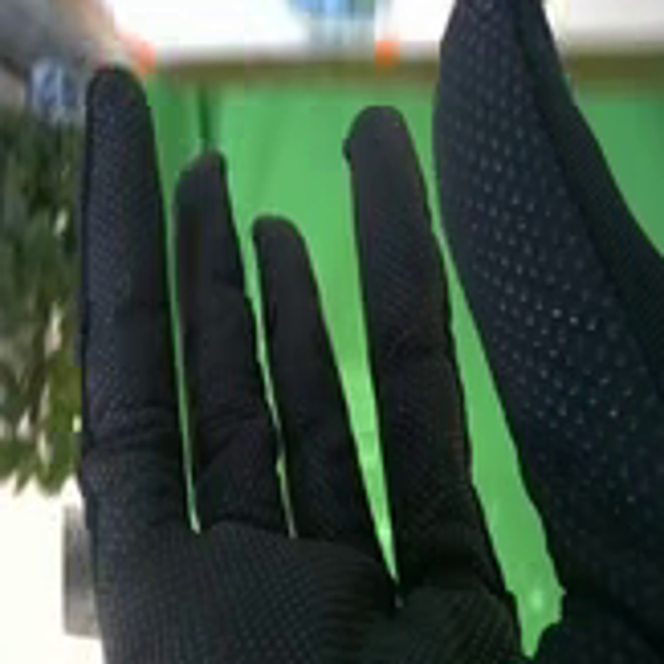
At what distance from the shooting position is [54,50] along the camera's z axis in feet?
7.657

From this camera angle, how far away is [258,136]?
3.854 feet

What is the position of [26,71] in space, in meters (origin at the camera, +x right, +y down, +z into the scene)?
(-1.734, -0.832, 2.491)

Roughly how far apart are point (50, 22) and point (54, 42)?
17.3 centimetres

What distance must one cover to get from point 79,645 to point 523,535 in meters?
3.237

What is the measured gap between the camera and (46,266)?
246.4 cm

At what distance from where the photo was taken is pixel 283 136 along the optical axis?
1.174 meters

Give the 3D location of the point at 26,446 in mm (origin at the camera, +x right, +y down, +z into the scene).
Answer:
(-1752, 368, 2567)

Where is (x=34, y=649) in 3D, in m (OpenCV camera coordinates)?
(-1.936, 1.162, 2.942)

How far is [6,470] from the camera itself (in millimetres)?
2501

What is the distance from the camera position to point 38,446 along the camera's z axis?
2.613 meters

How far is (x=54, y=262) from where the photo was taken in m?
2.471

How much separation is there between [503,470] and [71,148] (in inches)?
91.92

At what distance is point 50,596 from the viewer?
306.8cm

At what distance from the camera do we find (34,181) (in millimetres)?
2390

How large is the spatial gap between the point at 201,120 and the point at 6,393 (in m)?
2.004
